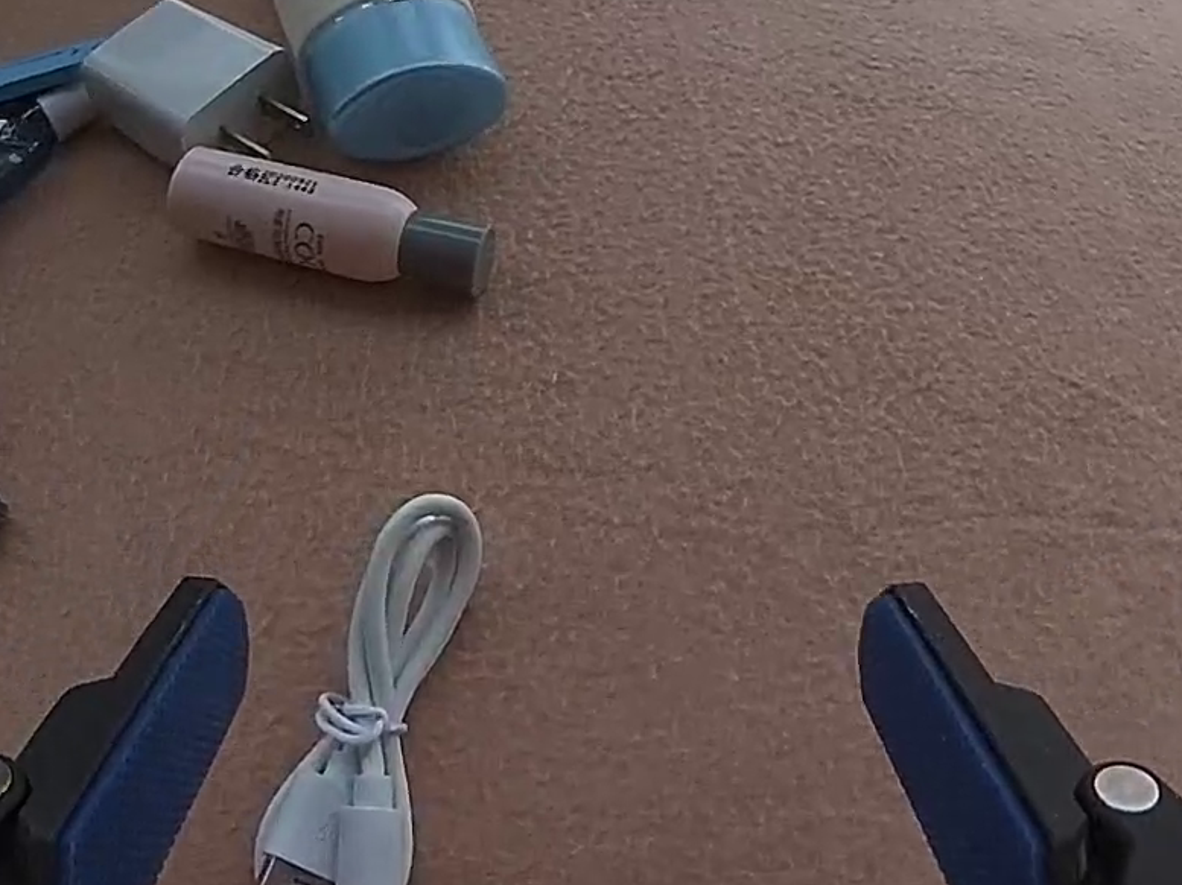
(1) If the camera swivels sideways, in which direction, left or right, is the blue-capped bottle at (396, 69) lost before it is ever centred?
Solution: right
(2) If the robot kept only the right half of the image, would the pink bottle at (286, 213) still be visible?
Solution: no
(3) Turning the camera which way, left or right, would succeed in moving the blue-capped bottle at (396, 69) toward the centre of the frame?
Solution: left
